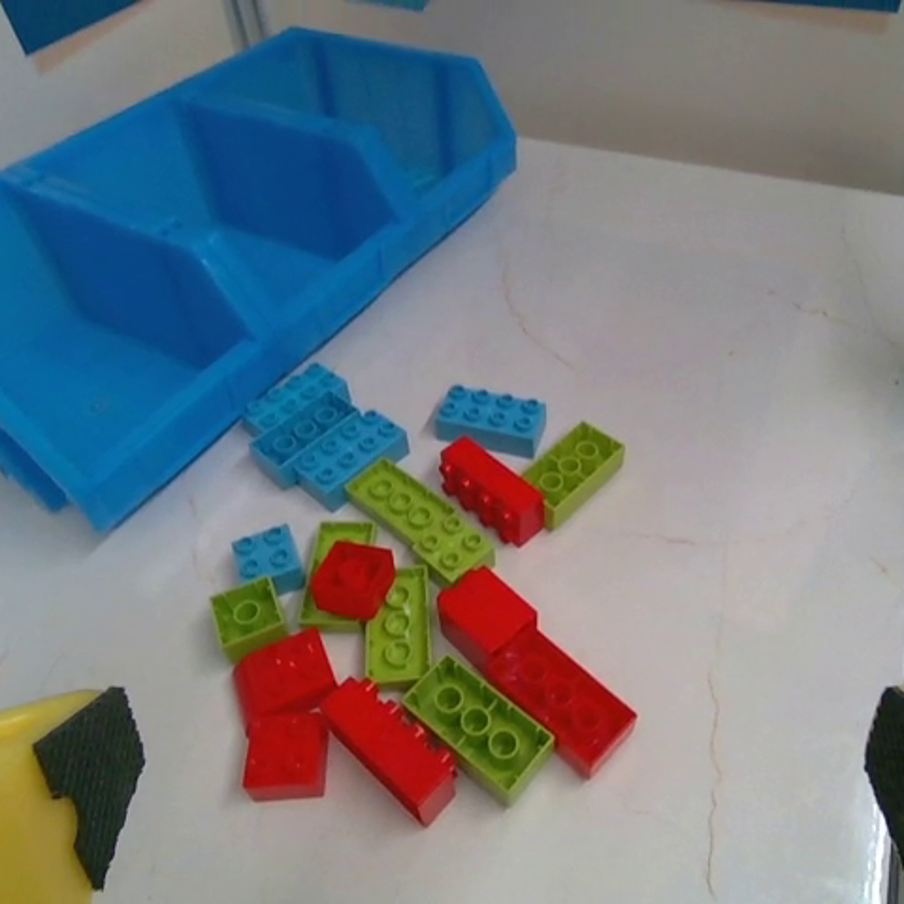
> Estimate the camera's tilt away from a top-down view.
roughly 43 deg
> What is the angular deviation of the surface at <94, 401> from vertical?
roughly 89 deg
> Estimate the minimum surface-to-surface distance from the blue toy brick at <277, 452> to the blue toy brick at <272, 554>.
roughly 40 mm
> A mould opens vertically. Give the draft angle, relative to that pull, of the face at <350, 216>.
roughly 1 deg
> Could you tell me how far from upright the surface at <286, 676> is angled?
roughly 88 deg
